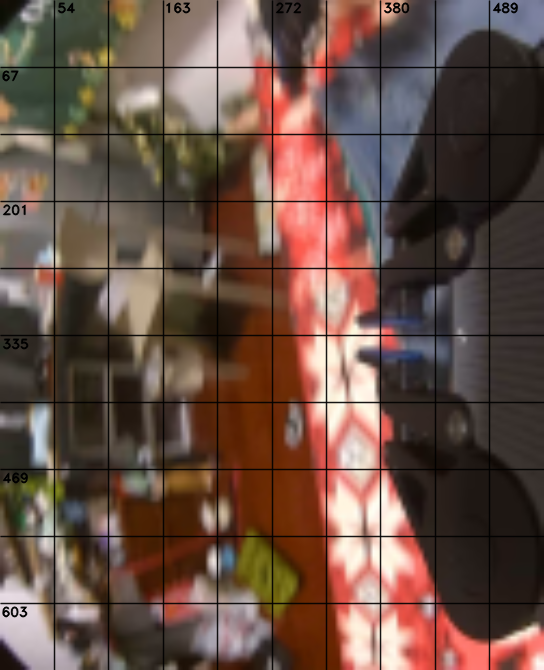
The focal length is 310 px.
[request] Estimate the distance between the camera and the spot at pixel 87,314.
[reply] It's roughly 126 cm from the lens.
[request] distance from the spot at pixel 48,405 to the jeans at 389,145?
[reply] Estimated: 128 cm.
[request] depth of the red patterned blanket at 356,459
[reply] I'd estimate 23 cm.
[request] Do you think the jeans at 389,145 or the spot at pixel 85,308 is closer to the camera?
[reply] Should be the jeans at 389,145.
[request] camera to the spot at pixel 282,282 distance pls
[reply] That's 111 cm.
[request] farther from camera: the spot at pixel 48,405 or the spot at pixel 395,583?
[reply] It would be the spot at pixel 48,405.
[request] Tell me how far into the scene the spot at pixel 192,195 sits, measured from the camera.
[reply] It's roughly 149 cm from the lens.
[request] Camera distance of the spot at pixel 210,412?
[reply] Somewhere near 142 cm.
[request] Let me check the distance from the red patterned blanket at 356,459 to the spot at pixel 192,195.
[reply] Somewhere around 163 cm.
